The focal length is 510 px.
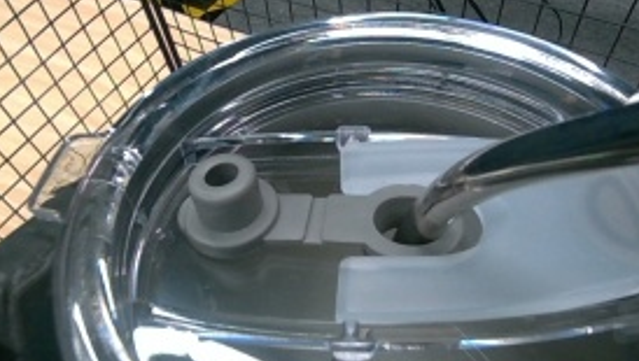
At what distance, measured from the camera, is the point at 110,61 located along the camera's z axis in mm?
357

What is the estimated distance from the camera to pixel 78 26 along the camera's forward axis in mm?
386

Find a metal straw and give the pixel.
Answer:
(635, 129)

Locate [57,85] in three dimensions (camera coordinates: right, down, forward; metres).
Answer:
(-0.173, -0.064, 0.337)

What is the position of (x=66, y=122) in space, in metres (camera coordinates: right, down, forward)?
(-0.162, -0.038, 0.328)

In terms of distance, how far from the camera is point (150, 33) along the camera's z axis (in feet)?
1.220

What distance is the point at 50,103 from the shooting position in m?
0.339

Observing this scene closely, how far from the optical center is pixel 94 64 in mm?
358

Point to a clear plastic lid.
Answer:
(423,262)

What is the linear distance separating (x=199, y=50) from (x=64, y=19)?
0.124m

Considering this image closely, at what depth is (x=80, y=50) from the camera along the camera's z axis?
0.369 metres

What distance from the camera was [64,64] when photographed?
361mm

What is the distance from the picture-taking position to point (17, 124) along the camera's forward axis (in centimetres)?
33.0
